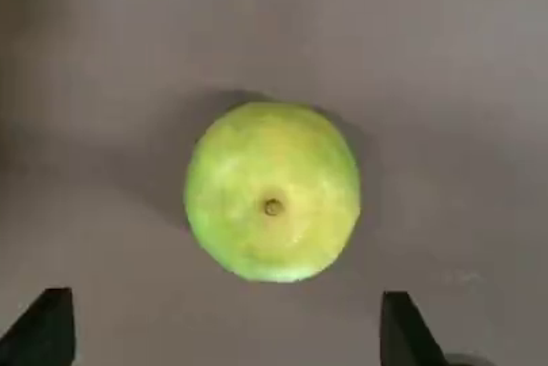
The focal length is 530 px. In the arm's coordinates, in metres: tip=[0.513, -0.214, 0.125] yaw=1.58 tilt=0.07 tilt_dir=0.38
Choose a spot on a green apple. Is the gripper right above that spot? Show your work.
Green apple: at (272, 194)
Where the gripper would land: (236, 223)
Gap right in the picture ~ 0.014 m
Gap up in the picture ~ 0.012 m
Picture right, in the arm's axes = (cos(yaw), sin(yaw)) = (cos(1.58), sin(1.58)) = (-0.009, 1.000)
Picture up, in the arm's axes = (-sin(yaw), cos(yaw)) = (-1.000, -0.009)
Move = gap right * picture right + gap up * picture up = 0.014 * (-0.009, 1.000) + 0.012 * (-1.000, -0.009) = (-0.012, 0.014) m
New position = tip + move = (0.513, -0.214) + (-0.012, 0.014) = (0.501, -0.200) m
Distance to move = sqrt((-0.012)**2 + 0.014**2) = 0.018 m
Lined up (within 0.02 m)? 0.018 < 0.02, so yes
